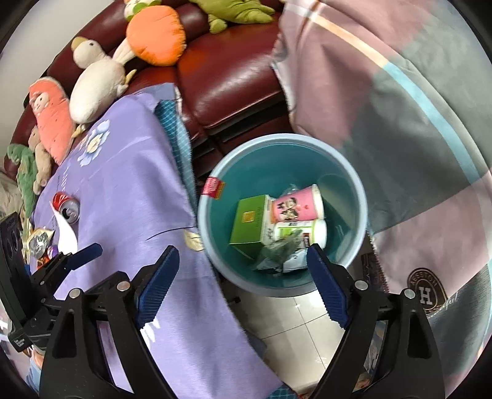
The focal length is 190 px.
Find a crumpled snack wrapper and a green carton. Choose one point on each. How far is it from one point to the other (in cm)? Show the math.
Crumpled snack wrapper: pixel (281, 252), depth ≈ 30.1 cm
Green carton: pixel (249, 221), depth ≈ 32.6 cm
Offset across the image ≈ 7.3 cm
Depth offset = 32.6 - 30.1 = 2.5 cm
Distance = sqrt(offset across the image^2 + depth offset^2) = sqrt(7.3^2 + 2.5^2) = 7.7 cm
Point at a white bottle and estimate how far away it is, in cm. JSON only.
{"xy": [305, 229], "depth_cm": 29.9}
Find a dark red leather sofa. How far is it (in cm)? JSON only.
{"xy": [234, 77], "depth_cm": 41.0}
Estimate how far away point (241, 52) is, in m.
0.42
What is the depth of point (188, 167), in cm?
38.9
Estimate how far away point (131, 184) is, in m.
0.25
